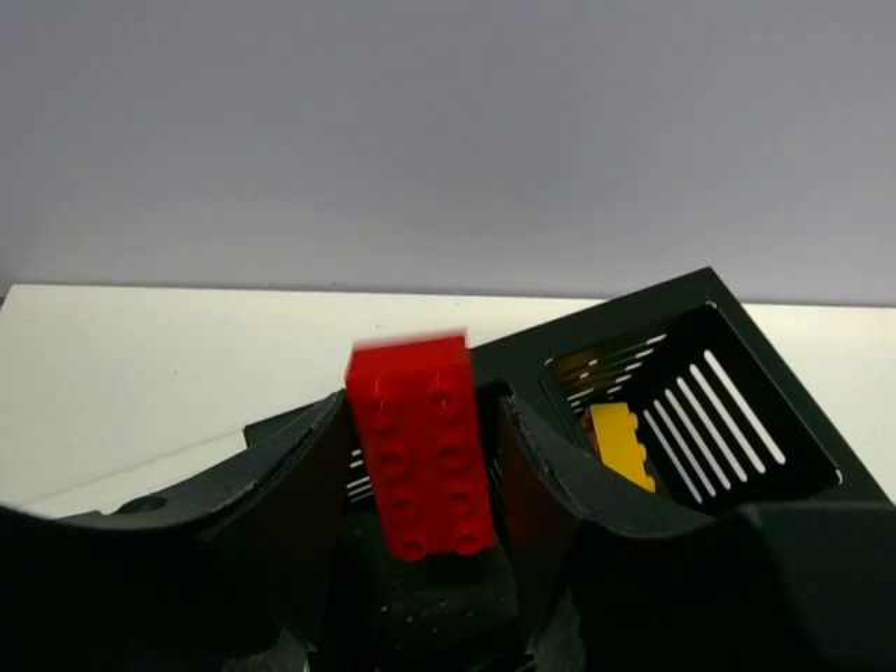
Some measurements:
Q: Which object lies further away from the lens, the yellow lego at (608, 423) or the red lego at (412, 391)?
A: the yellow lego
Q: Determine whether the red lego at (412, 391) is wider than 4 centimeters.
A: no
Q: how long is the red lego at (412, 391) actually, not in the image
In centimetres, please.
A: ~5.9 centimeters
